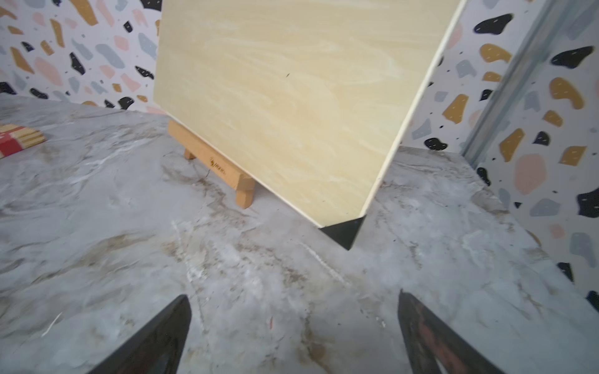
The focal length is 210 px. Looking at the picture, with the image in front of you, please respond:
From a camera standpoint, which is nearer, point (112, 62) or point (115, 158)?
point (115, 158)

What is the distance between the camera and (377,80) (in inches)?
6.30

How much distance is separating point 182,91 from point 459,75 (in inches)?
19.27

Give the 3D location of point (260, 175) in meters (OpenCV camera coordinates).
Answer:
(-0.040, -0.011, 0.243)

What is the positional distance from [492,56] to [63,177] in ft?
2.343

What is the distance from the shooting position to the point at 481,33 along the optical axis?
353mm

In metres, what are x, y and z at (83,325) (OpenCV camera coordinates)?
(-0.172, 0.106, 0.170)

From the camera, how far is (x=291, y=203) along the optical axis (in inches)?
8.56

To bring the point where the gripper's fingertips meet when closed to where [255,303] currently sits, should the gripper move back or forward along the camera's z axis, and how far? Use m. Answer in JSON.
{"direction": "forward", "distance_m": 0.096}

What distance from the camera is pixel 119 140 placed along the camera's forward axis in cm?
39.2

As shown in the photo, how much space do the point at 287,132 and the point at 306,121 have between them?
24 millimetres

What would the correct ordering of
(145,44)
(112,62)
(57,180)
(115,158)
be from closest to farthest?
(57,180), (115,158), (145,44), (112,62)

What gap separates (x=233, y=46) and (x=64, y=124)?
16.87 inches

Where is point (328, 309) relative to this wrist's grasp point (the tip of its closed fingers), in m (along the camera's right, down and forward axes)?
(0.030, 0.054, 0.097)

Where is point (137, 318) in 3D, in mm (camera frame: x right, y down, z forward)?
(-133, 105, 177)

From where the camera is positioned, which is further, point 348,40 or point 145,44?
point 145,44

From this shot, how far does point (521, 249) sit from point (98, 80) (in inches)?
33.41

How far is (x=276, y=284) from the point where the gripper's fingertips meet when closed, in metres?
0.120

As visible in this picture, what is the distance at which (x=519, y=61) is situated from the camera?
0.357 metres

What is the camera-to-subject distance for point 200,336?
170 mm

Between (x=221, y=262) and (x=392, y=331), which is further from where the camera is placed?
(x=221, y=262)

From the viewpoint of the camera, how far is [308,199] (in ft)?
0.669

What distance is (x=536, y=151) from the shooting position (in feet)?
1.092

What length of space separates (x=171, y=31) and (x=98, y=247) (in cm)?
31.9

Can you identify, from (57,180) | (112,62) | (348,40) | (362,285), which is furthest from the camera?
(112,62)

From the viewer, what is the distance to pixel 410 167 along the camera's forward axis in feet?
1.252

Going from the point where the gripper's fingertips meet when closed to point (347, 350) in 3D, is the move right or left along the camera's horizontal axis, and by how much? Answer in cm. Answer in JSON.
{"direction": "right", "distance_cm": 4.1}
